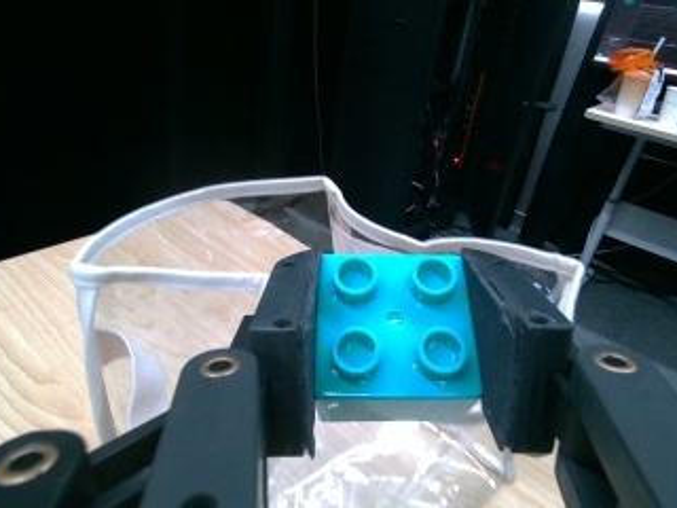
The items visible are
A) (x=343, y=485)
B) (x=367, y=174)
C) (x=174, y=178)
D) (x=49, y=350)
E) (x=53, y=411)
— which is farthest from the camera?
(x=367, y=174)

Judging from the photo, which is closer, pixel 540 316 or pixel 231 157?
pixel 540 316

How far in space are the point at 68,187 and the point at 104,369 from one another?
1.284 meters

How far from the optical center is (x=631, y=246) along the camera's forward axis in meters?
1.855

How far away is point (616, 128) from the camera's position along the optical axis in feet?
4.090

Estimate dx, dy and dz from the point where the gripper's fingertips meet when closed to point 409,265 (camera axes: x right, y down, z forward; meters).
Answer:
(0.003, -0.004, -0.013)

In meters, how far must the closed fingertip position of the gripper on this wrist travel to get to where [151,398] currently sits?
0.197

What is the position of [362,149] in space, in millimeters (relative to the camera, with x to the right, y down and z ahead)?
(90, -381, 1671)

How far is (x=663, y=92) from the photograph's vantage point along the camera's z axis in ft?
4.429

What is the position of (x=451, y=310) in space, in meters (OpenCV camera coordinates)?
(0.023, 0.011, 0.093)

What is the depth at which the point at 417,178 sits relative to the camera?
2003 millimetres

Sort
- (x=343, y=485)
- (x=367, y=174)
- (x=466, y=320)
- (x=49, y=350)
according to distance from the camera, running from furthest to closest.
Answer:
(x=367, y=174)
(x=49, y=350)
(x=343, y=485)
(x=466, y=320)

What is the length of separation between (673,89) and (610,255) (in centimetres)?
86.2

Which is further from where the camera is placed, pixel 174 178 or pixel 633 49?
pixel 174 178

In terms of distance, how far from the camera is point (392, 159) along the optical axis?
1.641 metres

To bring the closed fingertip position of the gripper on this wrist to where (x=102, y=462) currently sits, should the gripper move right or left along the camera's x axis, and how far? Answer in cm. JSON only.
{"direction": "left", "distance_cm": 4.2}

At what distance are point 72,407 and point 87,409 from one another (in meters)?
0.012

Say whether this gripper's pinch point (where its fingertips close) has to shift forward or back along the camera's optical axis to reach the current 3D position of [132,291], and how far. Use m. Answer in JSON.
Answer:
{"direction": "forward", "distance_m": 0.134}

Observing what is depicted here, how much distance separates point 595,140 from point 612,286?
61.4 cm

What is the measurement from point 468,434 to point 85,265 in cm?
32.3

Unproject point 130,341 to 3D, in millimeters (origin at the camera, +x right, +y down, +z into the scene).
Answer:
(-112, 47, 251)

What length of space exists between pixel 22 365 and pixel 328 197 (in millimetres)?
321

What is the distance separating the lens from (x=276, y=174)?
1.698 m

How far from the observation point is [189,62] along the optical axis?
1426 millimetres

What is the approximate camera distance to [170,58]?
4.527 feet

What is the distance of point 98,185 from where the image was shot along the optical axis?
1.398m

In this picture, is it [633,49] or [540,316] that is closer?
[540,316]
